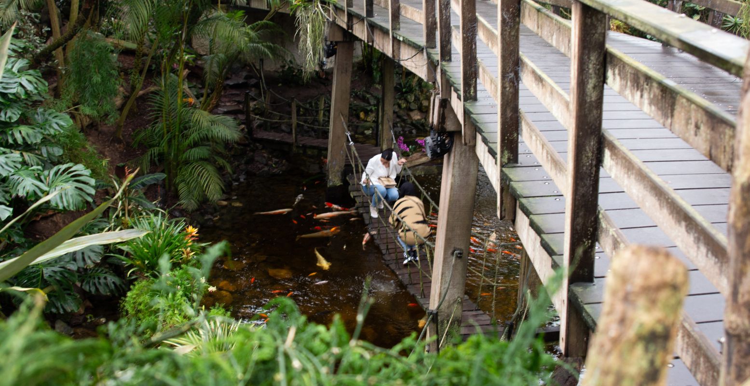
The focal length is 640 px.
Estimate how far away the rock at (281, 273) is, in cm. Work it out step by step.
Endpoints: (268, 273), (292, 273)
Physical size ≈ 28.4 cm
Apparent size = 292 − 268 = 24 px
Distance = focal length × physical size ÷ apparent size = 640 × 28.4 ÷ 24 = 757.3 cm
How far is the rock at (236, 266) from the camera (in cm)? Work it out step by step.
Endpoints: (223, 263), (246, 266)
Physical size ≈ 27.7 cm
Apparent size = √((246 − 223)² + (266 − 263)²) = 23 px
Distance = focal length × physical size ÷ apparent size = 640 × 27.7 ÷ 23 = 770.8 cm
